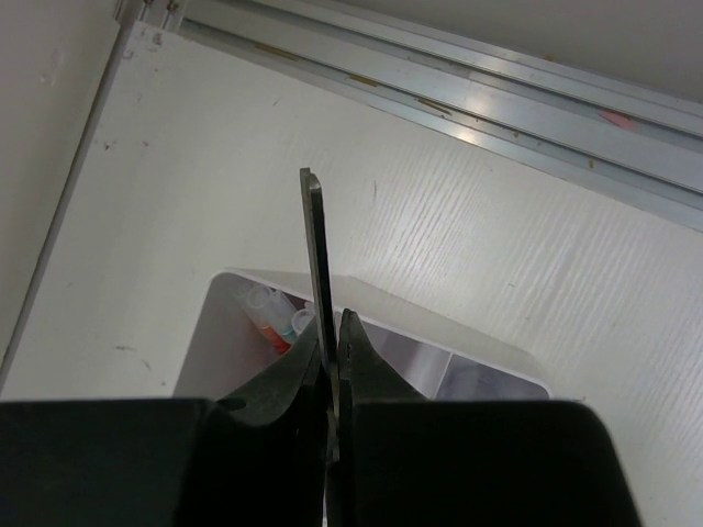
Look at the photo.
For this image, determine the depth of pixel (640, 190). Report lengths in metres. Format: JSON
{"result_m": 0.260}
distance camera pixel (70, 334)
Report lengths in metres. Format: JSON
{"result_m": 0.390}
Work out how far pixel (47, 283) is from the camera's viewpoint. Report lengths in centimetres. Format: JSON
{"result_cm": 40.1}
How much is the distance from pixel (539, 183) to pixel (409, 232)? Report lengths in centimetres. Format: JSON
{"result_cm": 8.5}
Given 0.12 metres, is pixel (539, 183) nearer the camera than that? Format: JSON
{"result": false}
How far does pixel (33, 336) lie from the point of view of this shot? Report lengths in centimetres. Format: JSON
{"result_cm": 40.6}
